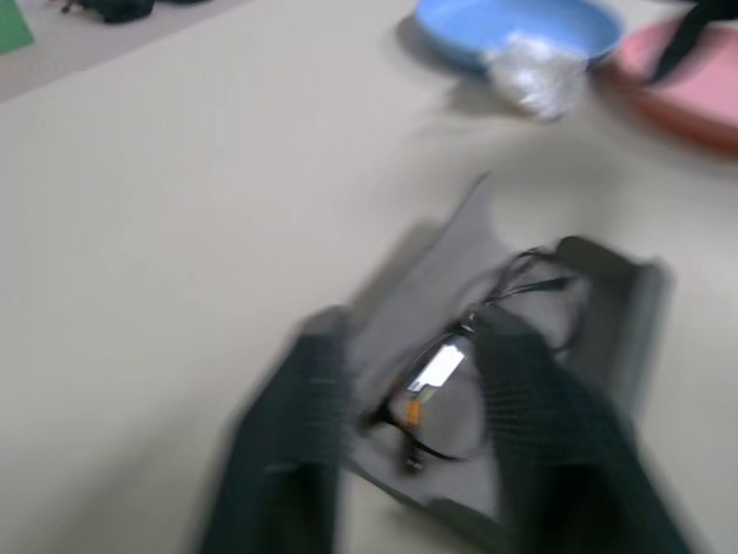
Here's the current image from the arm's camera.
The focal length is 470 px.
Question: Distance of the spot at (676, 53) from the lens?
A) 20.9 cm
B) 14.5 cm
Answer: A) 20.9 cm

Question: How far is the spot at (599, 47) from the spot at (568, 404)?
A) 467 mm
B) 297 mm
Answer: A) 467 mm

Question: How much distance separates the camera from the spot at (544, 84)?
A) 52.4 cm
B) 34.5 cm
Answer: B) 34.5 cm

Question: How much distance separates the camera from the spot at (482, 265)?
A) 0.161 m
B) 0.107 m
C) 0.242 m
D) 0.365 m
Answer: C) 0.242 m

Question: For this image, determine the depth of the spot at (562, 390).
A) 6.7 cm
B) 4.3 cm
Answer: A) 6.7 cm

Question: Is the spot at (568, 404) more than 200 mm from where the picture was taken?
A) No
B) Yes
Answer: A) No

